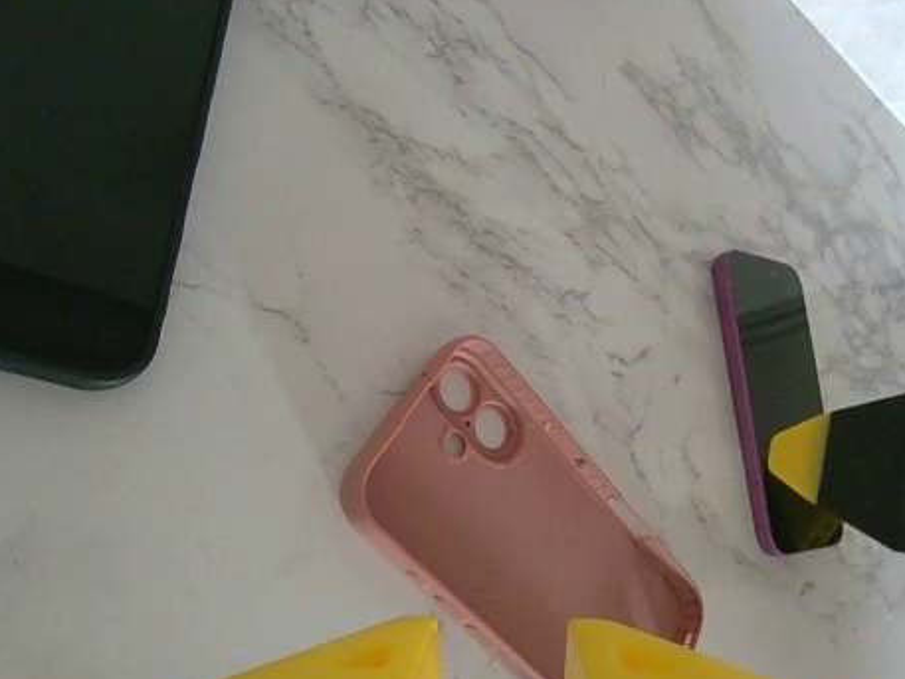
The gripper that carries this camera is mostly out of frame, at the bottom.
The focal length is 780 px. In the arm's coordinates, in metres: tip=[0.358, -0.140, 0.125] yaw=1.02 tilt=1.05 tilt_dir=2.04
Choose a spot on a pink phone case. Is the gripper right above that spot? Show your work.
Pink phone case: pixel (519, 543)
Going straight down, the gripper lands at: (169, 659)
Offset right in the picture ≈ 0.107 m
Offset up in the picture ≈ 0.039 m
Picture right, in the arm's axes = (cos(yaw), sin(yaw)) = (cos(1.02), sin(1.02)) = (0.523, 0.852)
Picture up, in the arm's axes = (-sin(yaw), cos(yaw)) = (-0.852, 0.523)
Move = offset right × picture right + offset up × picture up = 0.107 × (0.523, 0.852) + 0.039 × (-0.852, 0.523) = (0.023, 0.112) m
New position = tip + move = (0.358, -0.140) + (0.023, 0.112) = (0.381, -0.028) m
Length of the move = √(0.023² + 0.112²) = 0.114 m
Lined up (within 0.02 m)? 0.114 ≥ 0.02, so no
